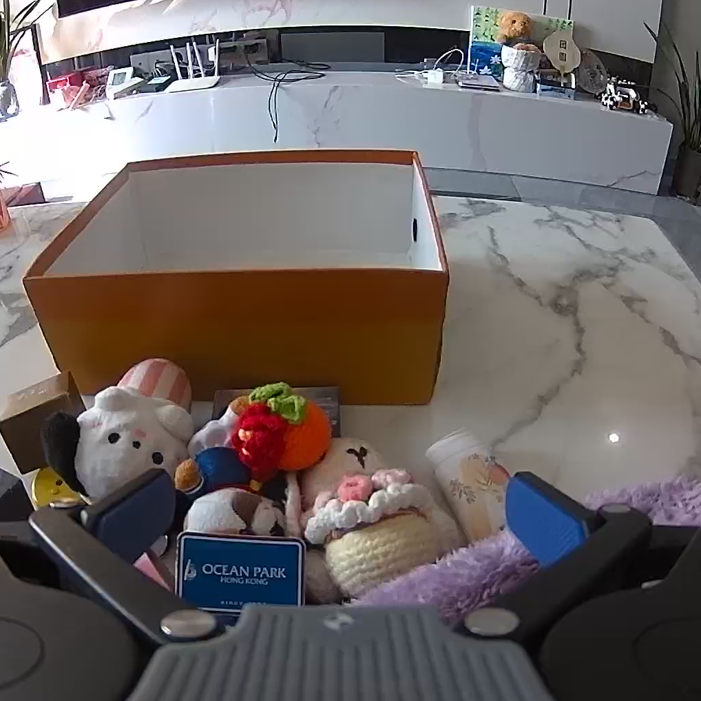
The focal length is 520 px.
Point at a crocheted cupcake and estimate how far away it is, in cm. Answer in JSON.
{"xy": [378, 528], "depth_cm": 22.9}
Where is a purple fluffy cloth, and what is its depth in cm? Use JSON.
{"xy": [667, 507], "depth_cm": 14.5}
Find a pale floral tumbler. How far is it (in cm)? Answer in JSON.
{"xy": [464, 479], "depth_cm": 30.3}
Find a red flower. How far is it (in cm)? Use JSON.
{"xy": [257, 440], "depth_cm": 26.2}
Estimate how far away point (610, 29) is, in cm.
151.7
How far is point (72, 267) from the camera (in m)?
0.387
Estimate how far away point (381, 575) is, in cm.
22.2
